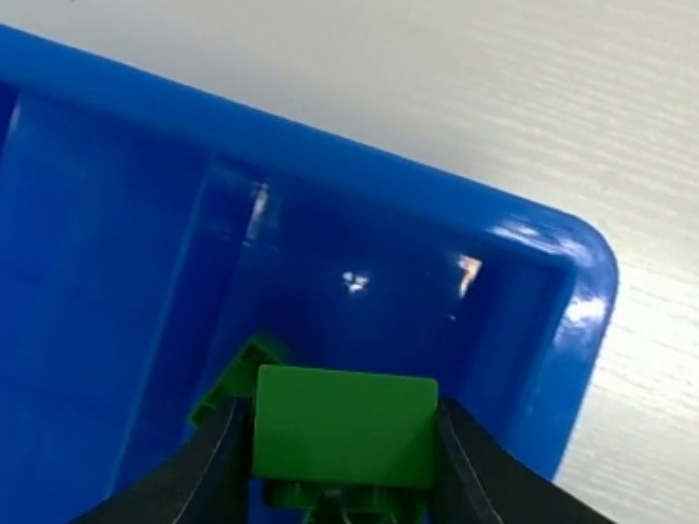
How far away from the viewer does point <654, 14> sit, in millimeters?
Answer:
224 millimeters
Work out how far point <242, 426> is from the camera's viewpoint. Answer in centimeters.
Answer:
12.6 centimeters
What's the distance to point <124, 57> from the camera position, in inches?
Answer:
9.4 inches
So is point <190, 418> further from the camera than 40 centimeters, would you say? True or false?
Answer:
False
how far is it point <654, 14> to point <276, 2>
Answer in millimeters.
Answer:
113 millimeters
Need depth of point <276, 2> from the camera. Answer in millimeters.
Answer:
233 millimeters
